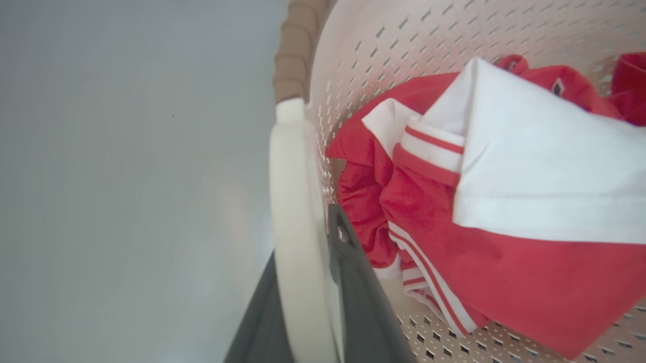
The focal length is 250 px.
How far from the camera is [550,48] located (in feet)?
0.549

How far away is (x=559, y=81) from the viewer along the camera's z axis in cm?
15.7

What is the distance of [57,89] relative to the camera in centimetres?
34.1

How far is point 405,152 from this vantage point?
0.134 metres

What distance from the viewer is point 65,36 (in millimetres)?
347

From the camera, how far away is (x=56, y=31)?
0.347 metres
